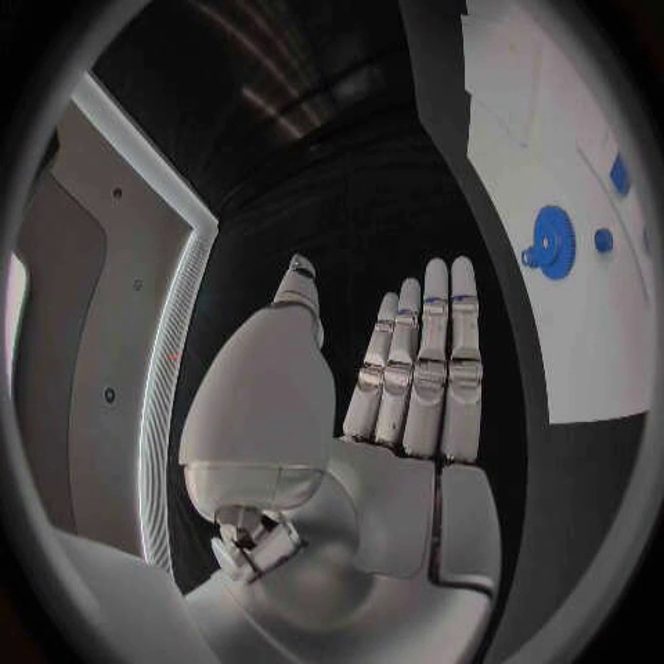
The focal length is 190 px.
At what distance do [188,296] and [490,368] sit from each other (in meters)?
1.78

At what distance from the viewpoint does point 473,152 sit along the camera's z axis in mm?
217

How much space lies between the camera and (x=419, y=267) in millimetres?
640

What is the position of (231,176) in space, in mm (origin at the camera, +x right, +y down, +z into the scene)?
(-751, -919, 1065)

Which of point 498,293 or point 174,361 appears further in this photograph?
point 174,361

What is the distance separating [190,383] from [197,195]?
1192 mm

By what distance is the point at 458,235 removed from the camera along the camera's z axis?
60.3 cm

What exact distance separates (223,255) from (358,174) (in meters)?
1.02

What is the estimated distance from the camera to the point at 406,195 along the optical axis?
73.5 cm

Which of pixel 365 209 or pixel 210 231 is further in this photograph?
pixel 210 231

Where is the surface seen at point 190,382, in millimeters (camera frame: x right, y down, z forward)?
(-970, 272, 1020)

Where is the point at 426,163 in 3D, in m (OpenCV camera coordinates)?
(0.474, -0.688, 0.732)

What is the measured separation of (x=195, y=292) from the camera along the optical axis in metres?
1.22

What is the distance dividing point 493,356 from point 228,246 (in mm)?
1551

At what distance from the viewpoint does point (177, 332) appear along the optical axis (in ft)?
3.64

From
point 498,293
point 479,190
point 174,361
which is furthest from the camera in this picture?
point 174,361

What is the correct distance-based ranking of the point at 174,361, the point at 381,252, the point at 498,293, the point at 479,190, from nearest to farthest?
the point at 479,190, the point at 498,293, the point at 381,252, the point at 174,361

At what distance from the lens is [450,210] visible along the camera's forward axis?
0.64 meters

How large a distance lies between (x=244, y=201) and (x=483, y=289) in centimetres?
158.6

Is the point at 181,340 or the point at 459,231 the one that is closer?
the point at 459,231

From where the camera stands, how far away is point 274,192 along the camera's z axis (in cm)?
111.7

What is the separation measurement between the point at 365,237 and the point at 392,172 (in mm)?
367

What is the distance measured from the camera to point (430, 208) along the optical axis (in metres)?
0.68
